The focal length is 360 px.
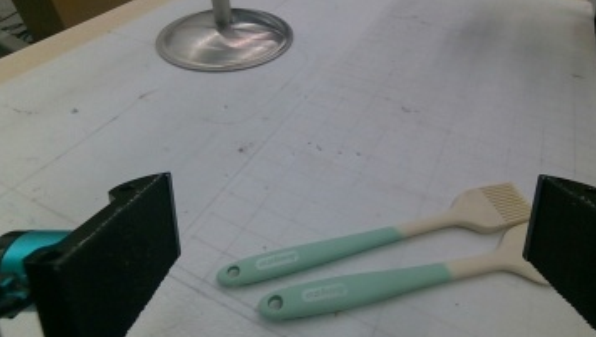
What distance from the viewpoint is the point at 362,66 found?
0.367 meters

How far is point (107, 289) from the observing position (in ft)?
0.226

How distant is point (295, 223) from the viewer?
0.758ft

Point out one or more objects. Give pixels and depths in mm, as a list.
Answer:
- spatula (395,279): 201 mm
- brush (379,240): 218 mm

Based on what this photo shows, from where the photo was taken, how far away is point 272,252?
0.693ft

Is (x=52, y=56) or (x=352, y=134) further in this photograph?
(x=52, y=56)

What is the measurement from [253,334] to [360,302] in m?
0.057

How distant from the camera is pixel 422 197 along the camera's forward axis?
245 mm

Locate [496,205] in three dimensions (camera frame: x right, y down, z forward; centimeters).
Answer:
(13.2, 2.5, 23.5)

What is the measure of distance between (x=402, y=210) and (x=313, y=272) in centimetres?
7.5

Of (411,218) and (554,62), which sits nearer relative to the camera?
(411,218)

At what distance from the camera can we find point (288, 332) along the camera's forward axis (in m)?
0.184

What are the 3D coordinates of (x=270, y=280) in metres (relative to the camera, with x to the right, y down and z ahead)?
(-0.015, 0.063, 0.204)

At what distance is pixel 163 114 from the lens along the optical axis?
0.311 meters

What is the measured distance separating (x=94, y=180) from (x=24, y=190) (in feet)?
0.144

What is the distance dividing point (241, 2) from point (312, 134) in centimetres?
27.8

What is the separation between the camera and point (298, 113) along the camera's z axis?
1.023 feet

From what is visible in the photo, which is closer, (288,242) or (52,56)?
(288,242)
